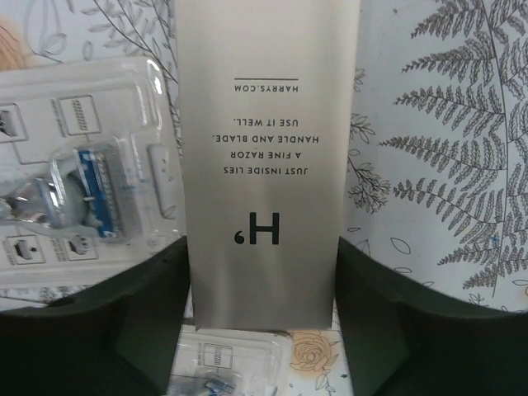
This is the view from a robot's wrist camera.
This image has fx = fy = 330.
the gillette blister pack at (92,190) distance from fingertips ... 8 cm
